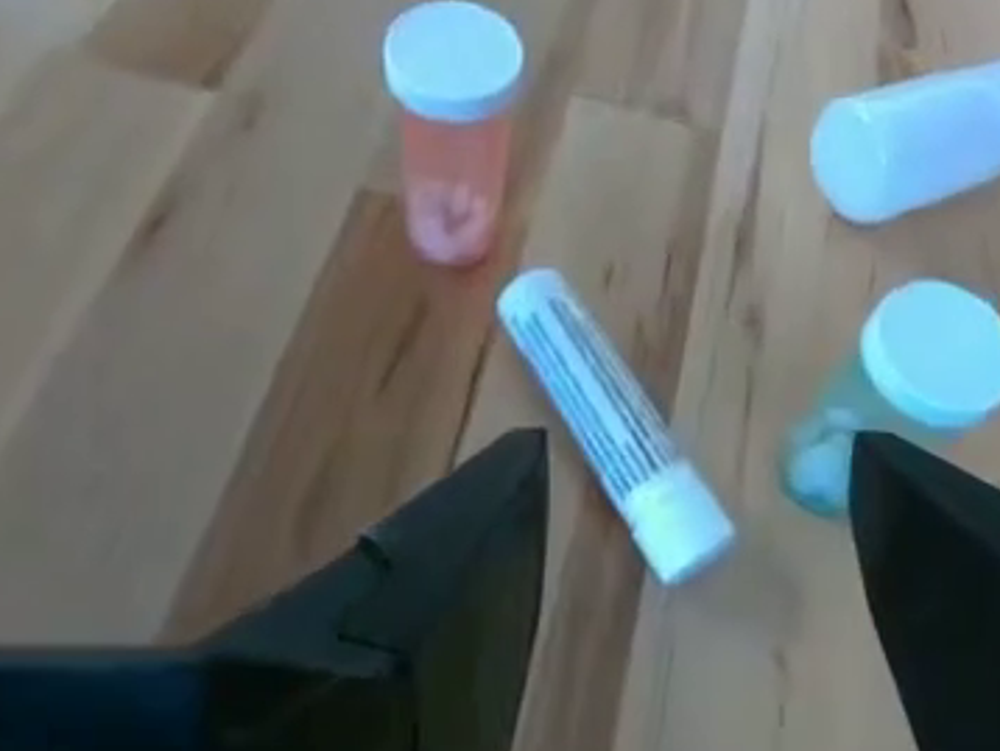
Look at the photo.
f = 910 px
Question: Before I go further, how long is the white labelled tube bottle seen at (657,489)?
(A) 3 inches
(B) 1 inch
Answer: A

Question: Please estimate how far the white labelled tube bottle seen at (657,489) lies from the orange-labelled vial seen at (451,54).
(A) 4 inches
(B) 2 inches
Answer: A

